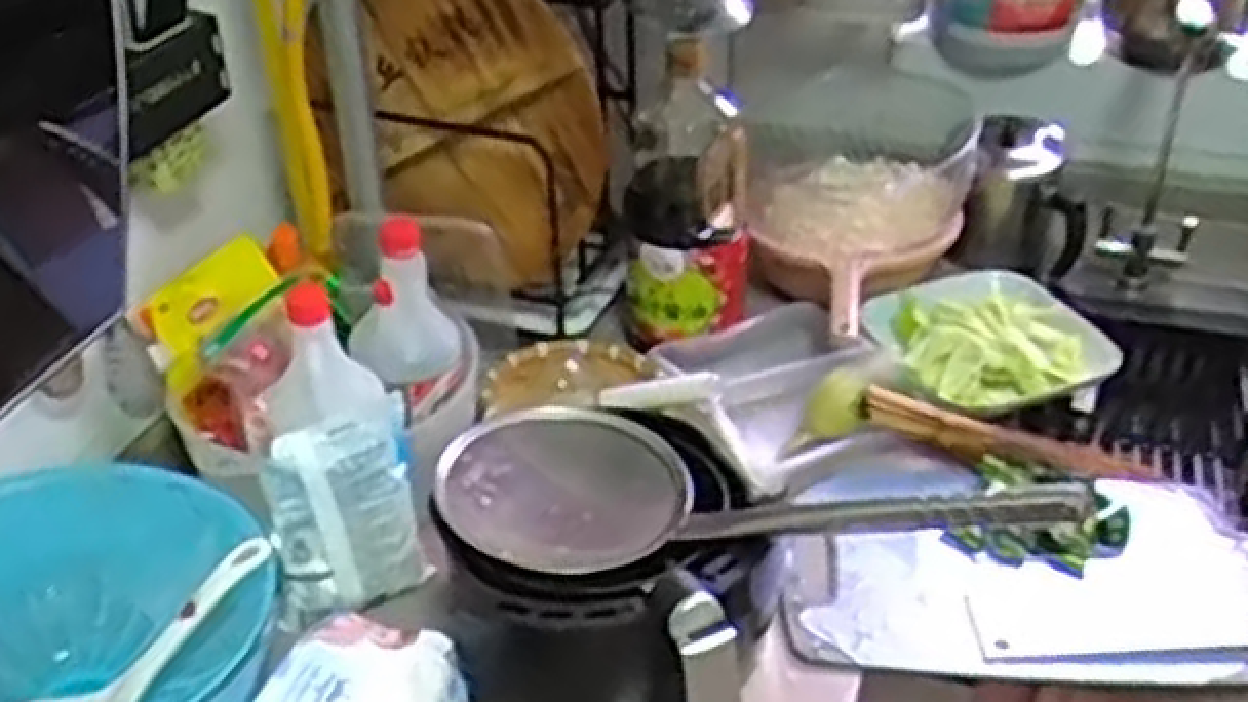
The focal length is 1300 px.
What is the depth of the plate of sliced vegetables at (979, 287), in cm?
117.8
